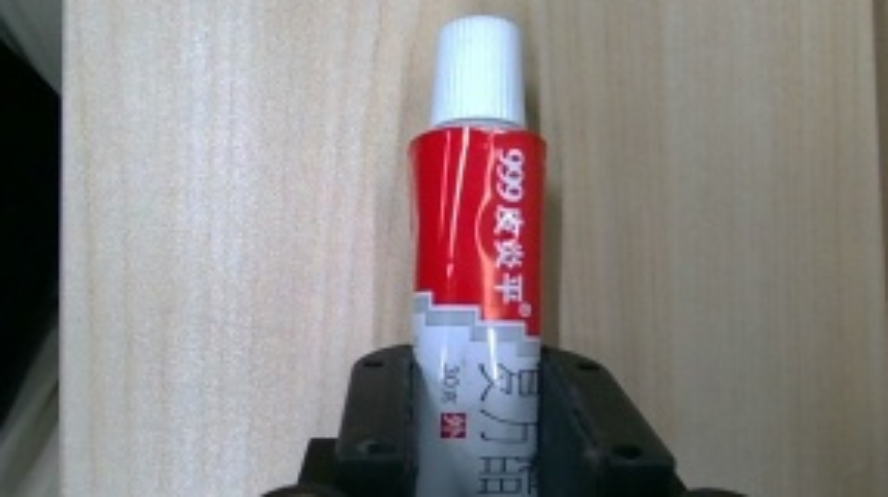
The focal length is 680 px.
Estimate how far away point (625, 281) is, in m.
0.12
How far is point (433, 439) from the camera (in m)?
0.08
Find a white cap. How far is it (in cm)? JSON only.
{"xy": [476, 72], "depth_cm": 8.3}
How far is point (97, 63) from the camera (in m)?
0.12
